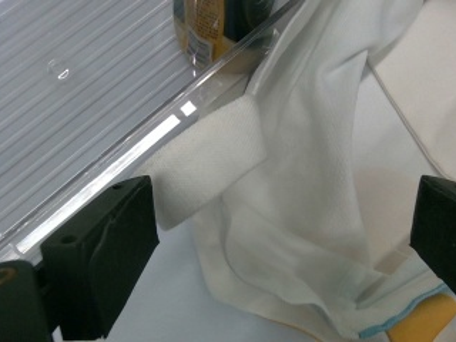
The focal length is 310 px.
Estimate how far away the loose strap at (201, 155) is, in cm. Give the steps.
Real span ≈ 2.3 cm
Endpoints: (184, 132), (226, 188)
Span in pixels = √((226 - 184)² + (188 - 132)²) = 70 px
Depth = focal length × real span / span in pixels = 310 × 2.3 / 70 = 10.2 cm
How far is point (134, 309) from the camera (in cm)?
19.3
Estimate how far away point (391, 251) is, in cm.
22.2
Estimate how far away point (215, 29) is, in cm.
15.2
